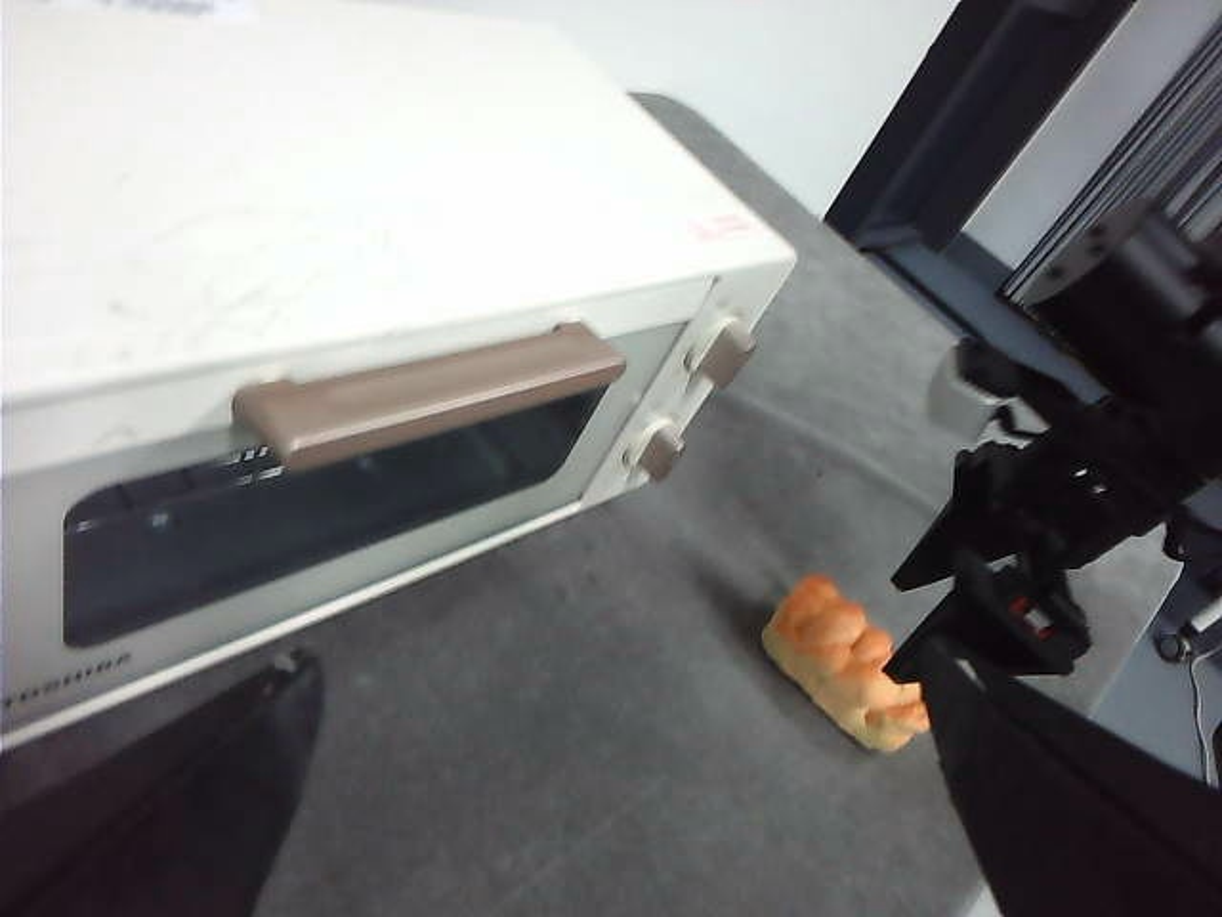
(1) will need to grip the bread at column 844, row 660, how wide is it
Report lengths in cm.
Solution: 5.7 cm
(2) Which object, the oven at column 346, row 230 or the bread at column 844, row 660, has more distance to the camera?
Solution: the bread
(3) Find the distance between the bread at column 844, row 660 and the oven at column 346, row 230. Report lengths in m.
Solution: 0.347 m
